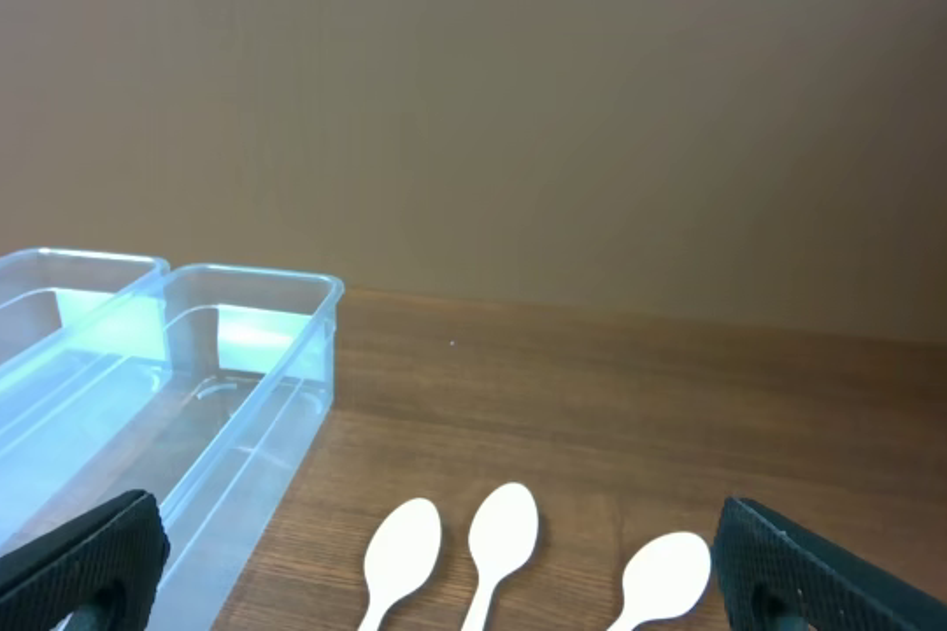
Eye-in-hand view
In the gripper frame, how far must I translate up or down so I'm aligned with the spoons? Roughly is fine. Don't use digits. Seven inches down
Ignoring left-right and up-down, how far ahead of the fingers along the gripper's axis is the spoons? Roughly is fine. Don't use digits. Seven inches
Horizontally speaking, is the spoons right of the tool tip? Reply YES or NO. YES
